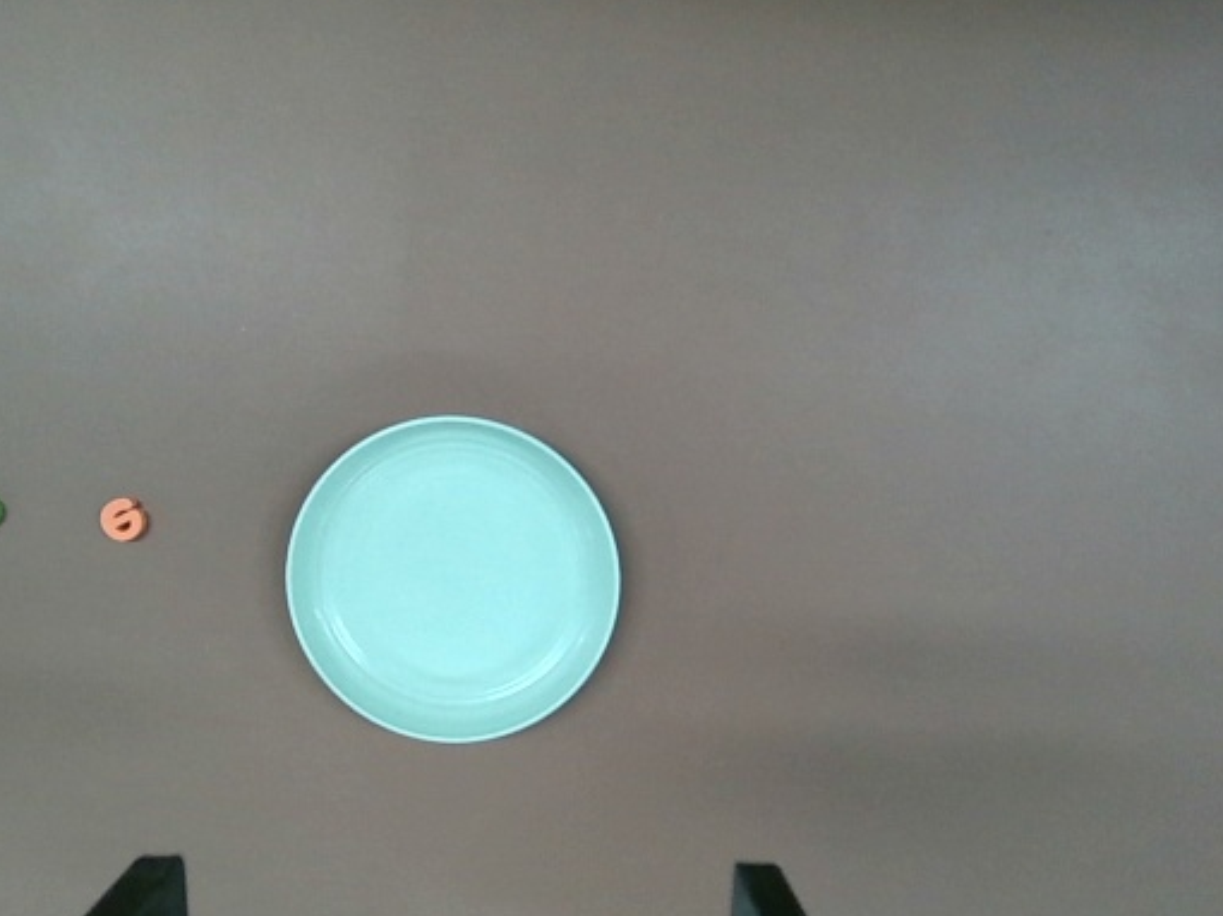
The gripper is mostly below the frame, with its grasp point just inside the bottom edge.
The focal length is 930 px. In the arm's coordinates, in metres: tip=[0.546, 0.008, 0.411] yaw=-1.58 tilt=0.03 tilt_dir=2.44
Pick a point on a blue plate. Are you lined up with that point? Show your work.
Blue plate: at (452, 547)
Spot straight below the gripper: (517, 550)
Offset right in the image: about -0.040 m
Offset up in the image: about 0.002 m
Image right, in the arm's axes = (cos(yaw), sin(yaw)) = (cos(-1.58), sin(-1.58)) = (-0.009, -1.000)
Image up, in the arm's axes = (-sin(yaw), cos(yaw)) = (1.000, -0.009)
Move = offset right * image right + offset up * image up = -0.040 * (-0.009, -1.000) + 0.002 * (1.000, -0.009) = (0.002, 0.040) m
Target = tip + move = (0.546, 0.008) + (0.002, 0.040) = (0.548, 0.048) m
Distance to move = sqrt(0.002^2 + 0.040^2) = 0.040 m
Lined up (within 0.02 m)? 0.040 >= 0.02, so no
